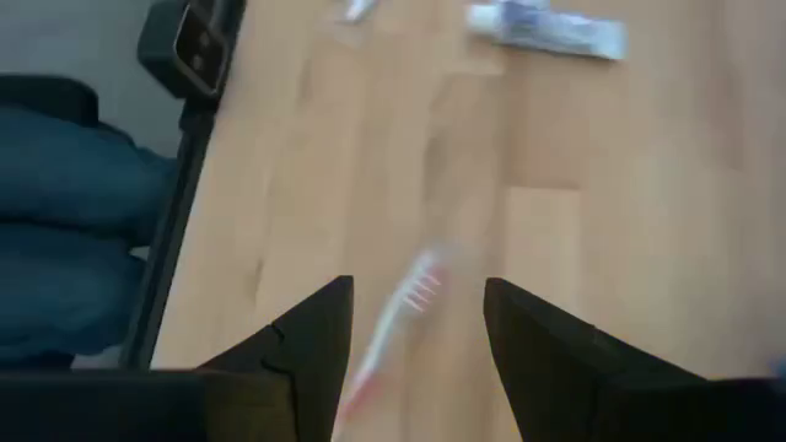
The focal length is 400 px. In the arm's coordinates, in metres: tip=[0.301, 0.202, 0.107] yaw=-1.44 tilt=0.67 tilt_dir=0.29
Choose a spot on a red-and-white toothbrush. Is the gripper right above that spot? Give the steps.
Red-and-white toothbrush: at (396, 322)
Going straight down, the gripper lands at: (436, 320)
Offset right in the image ≈ -0.022 m
Offset up in the image ≈ -0.001 m
Image right, in the arm's axes = (cos(yaw), sin(yaw)) = (cos(-1.44), sin(-1.44)) = (0.130, -0.991)
Image up, in the arm's axes = (-sin(yaw), cos(yaw)) = (0.991, 0.130)
Move = offset right × image right + offset up × image up = -0.022 × (0.130, -0.991) + (-0.001) × (0.991, 0.130) = (-0.004, 0.022) m
Goal = tip + move = (0.301, 0.202) + (-0.004, 0.022) = (0.297, 0.224) m
Distance to move = √((-0.004)² + 0.022²) = 0.022 m
Lined up (within 0.02 m)? 0.022 ≥ 0.02, so no
